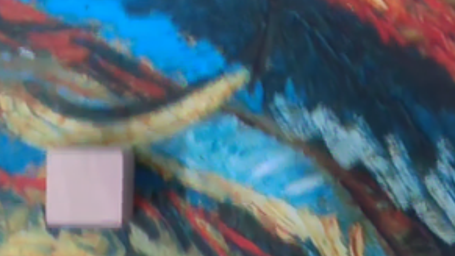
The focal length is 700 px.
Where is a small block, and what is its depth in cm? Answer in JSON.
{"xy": [89, 172], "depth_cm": 27.4}
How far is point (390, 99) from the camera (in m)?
0.299
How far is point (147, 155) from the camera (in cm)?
30.0
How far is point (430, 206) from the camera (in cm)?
30.3
